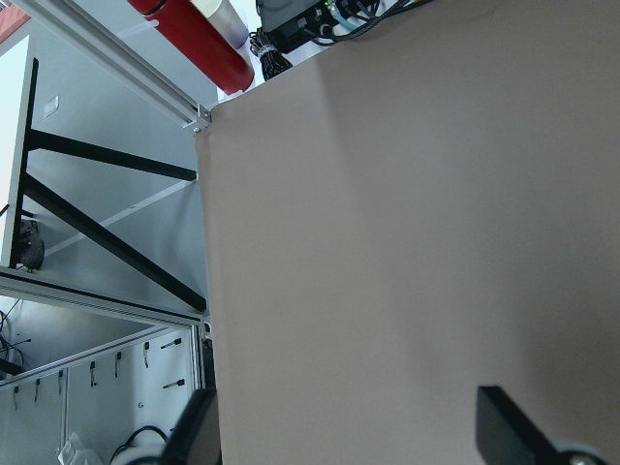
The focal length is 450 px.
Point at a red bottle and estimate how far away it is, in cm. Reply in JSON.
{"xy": [184, 24], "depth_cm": 62.0}
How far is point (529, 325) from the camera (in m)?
0.396
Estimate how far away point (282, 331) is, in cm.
51.1
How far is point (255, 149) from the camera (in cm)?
61.7
